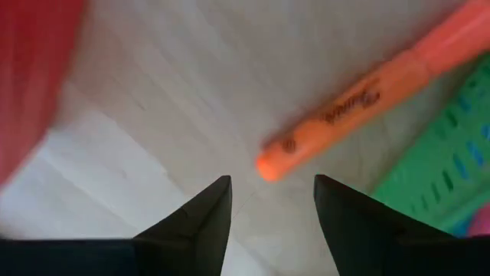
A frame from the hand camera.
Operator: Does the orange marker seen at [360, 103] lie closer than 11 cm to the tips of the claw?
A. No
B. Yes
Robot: B. Yes
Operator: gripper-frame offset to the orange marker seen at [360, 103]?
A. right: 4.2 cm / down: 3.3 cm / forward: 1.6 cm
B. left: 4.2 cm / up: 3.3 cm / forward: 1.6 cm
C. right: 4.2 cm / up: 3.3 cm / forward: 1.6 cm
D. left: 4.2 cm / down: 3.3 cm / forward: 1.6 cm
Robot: C. right: 4.2 cm / up: 3.3 cm / forward: 1.6 cm
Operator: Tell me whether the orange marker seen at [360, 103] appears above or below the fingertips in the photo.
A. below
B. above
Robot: B. above
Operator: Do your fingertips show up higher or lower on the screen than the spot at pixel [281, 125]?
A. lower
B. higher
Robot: A. lower
